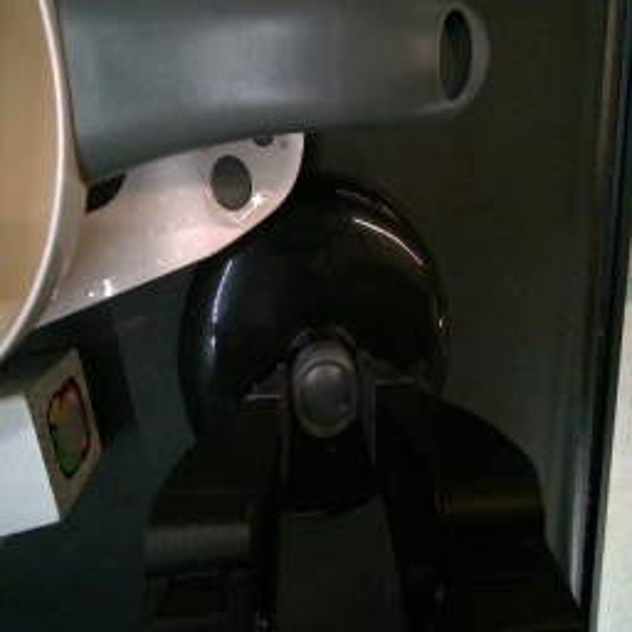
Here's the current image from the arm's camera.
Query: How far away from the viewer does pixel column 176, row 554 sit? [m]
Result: It's 0.069 m away.
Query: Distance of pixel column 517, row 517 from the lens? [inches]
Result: Looks like 2.8 in.
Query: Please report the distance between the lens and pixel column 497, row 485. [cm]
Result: About 7.2 cm from the camera.
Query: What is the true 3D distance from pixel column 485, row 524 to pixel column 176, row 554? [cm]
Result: Just about 5.6 cm.
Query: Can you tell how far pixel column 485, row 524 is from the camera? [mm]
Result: Somewhere near 71 mm.
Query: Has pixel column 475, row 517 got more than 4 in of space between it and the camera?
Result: Nope
